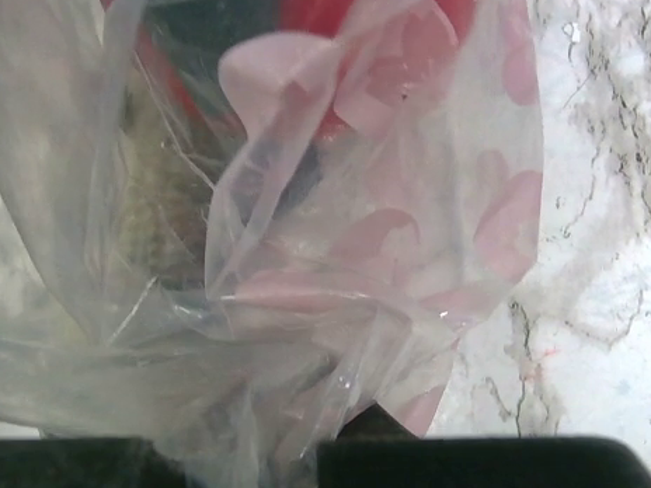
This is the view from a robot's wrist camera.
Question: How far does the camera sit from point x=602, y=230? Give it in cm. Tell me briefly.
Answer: About 19.0 centimeters.

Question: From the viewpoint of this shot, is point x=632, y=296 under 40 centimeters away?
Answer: Yes.

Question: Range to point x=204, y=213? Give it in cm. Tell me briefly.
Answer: Approximately 18.3 centimeters.

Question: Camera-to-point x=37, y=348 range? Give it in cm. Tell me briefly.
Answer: Maybe 19.3 centimeters.

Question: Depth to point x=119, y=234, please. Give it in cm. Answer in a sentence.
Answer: Point x=119, y=234 sits about 19.1 centimeters away.

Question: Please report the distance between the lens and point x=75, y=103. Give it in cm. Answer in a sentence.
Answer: I'd say 19.5 centimeters.

